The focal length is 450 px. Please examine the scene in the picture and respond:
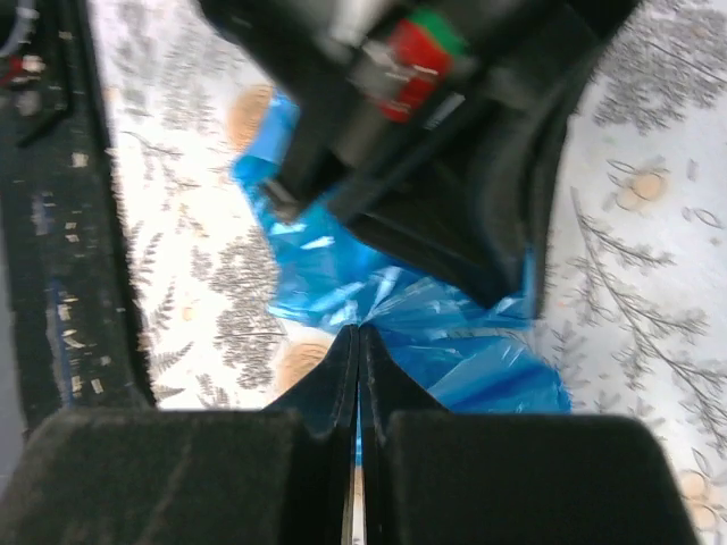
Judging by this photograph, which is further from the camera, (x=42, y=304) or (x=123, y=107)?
(x=42, y=304)

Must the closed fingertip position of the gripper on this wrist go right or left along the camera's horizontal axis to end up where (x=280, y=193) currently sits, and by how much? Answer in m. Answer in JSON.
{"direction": "left", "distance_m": 0.024}

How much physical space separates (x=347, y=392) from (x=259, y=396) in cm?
15.6

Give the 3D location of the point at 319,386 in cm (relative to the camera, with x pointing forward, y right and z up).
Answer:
(9.1, -0.9, -2.2)

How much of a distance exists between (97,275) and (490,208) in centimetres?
29.0

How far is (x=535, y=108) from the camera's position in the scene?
0.244 ft

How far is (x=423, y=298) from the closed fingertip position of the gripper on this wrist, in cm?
3.9

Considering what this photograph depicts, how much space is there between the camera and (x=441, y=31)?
67 mm

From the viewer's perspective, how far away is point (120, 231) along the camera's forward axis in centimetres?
29.9

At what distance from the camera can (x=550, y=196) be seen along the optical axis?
0.13m

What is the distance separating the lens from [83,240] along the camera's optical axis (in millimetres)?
313

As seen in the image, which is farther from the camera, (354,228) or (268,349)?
(268,349)

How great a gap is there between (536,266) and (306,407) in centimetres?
9.7

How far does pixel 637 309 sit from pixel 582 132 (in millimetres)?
71

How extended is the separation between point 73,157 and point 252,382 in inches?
9.11

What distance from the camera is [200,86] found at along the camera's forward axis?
0.878 ft

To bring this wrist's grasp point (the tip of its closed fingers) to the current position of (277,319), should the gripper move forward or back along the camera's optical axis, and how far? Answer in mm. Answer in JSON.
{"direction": "forward", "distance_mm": 80}

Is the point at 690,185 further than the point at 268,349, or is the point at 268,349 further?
the point at 268,349

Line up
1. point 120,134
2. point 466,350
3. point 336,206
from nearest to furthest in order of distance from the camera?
point 336,206 → point 466,350 → point 120,134

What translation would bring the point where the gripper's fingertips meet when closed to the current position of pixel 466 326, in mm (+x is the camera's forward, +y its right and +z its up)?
(23, 41, 0)

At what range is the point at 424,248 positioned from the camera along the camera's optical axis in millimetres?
162

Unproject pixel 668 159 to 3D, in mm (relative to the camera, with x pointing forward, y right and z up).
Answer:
(160, 110, 43)

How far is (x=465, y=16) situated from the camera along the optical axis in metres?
0.07

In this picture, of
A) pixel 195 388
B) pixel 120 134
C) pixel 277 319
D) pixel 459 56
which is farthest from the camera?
pixel 120 134

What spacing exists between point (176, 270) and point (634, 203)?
0.773ft

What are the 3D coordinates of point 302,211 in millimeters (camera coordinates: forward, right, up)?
(142, -19, 21)

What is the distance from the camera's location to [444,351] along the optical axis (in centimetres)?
16.8
